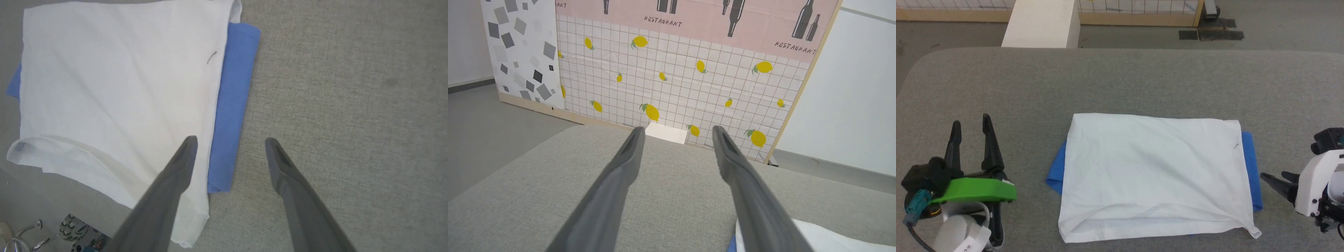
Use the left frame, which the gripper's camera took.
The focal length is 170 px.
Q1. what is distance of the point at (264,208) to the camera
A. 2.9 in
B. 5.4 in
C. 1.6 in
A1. B. 5.4 in

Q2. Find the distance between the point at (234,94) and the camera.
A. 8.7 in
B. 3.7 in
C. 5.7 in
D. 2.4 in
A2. C. 5.7 in

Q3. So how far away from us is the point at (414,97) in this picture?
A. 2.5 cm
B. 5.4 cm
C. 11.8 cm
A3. C. 11.8 cm

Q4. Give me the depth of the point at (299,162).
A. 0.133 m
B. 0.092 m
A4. A. 0.133 m

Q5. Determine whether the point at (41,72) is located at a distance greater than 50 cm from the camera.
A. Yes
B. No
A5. B. No

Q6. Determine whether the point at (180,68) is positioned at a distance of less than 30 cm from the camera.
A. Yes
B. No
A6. A. Yes

